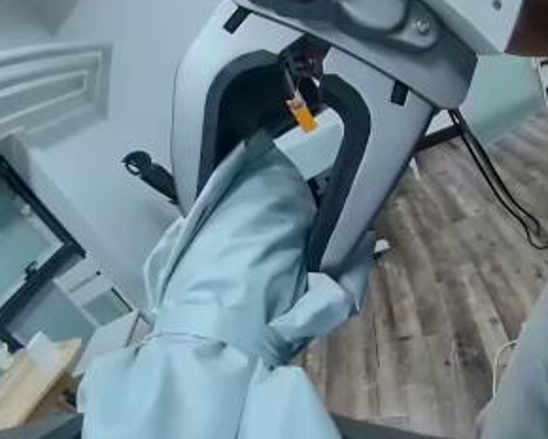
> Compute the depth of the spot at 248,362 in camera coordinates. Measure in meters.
0.099
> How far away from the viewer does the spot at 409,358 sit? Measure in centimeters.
100.2
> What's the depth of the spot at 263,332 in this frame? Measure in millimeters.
113
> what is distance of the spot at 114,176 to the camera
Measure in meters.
2.098
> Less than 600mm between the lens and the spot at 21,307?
No.
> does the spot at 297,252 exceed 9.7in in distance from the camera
No.
